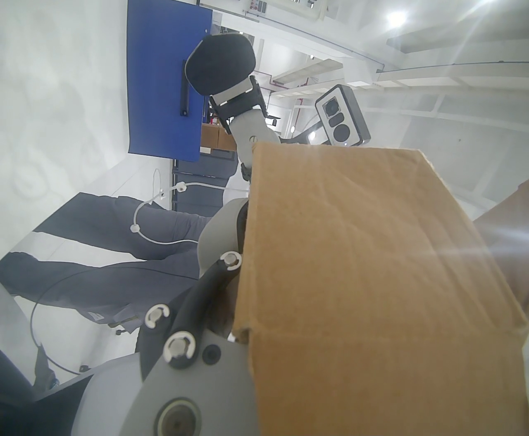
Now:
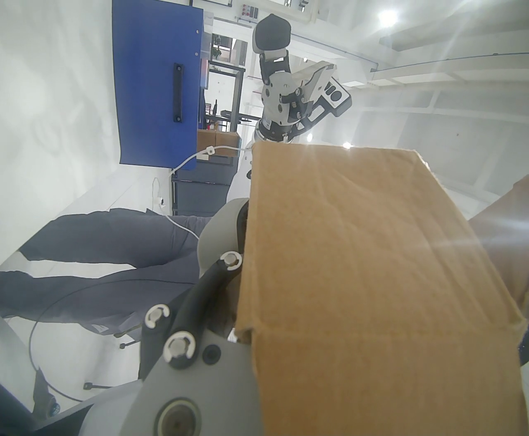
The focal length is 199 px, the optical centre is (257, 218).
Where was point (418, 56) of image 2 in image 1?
[425, 59]
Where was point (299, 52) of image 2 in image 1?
[306, 49]
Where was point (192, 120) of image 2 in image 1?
[198, 115]
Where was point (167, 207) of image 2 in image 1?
[167, 199]
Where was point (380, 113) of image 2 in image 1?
[384, 114]
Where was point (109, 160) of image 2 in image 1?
[118, 150]
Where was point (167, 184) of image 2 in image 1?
[168, 176]
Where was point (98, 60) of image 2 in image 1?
[114, 56]
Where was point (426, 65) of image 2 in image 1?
[432, 68]
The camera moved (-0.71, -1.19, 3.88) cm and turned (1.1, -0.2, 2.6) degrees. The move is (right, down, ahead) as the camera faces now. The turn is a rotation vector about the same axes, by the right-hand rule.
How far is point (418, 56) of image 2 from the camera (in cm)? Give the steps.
In image 1: (425, 59)
Lens distortion: too large to triangulate
Depth by eye ≈ 424.8 cm
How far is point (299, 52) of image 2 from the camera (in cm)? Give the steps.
In image 1: (306, 49)
Lens distortion: too large to triangulate
Depth by eye ≈ 497.7 cm
